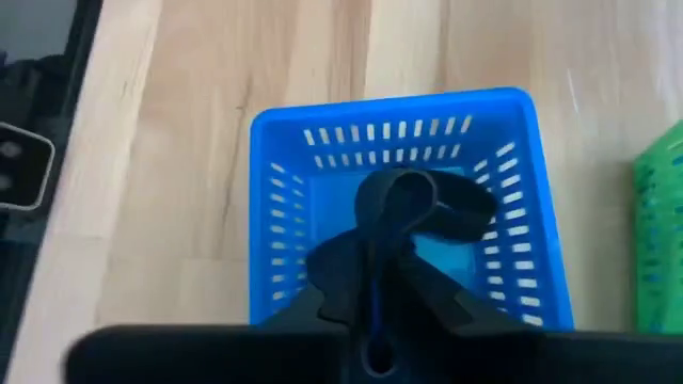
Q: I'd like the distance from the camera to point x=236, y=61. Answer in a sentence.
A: From the lens, point x=236, y=61 is about 21.4 cm away.
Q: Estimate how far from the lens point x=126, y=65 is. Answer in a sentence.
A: Point x=126, y=65 lies at roughly 22.2 cm from the camera.
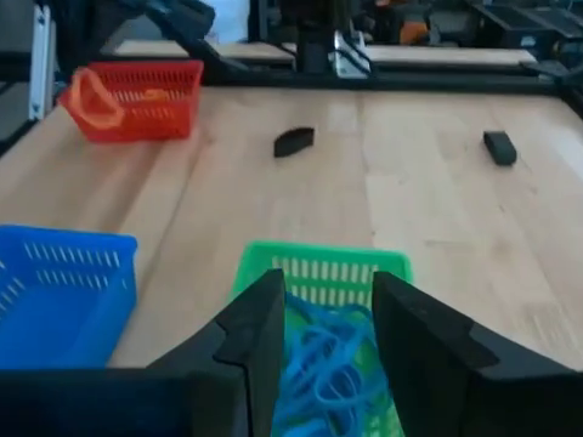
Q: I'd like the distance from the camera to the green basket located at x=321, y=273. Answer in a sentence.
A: From the lens, the green basket located at x=321, y=273 is about 28.0 cm away.
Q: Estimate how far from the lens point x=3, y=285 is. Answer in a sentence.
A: Point x=3, y=285 lies at roughly 28.8 cm from the camera.
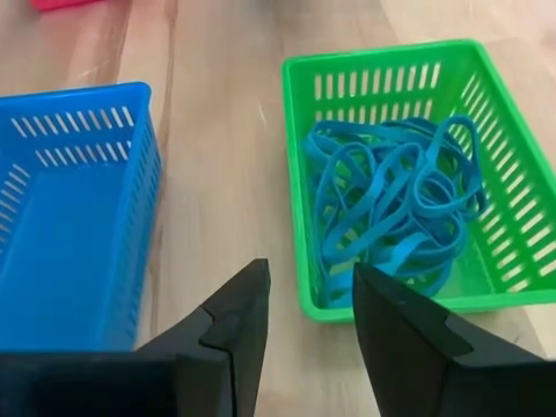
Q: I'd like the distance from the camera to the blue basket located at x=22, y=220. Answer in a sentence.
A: From the lens, the blue basket located at x=22, y=220 is about 23.8 cm away.
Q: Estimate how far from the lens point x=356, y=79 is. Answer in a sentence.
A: Point x=356, y=79 lies at roughly 22.2 cm from the camera.
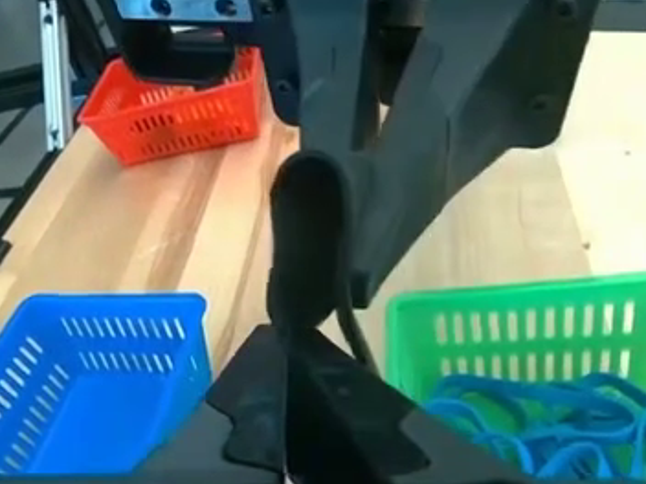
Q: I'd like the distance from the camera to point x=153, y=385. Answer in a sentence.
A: From the lens, point x=153, y=385 is about 31.2 cm away.
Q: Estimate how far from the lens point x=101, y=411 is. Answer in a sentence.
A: Point x=101, y=411 lies at roughly 30.6 cm from the camera.
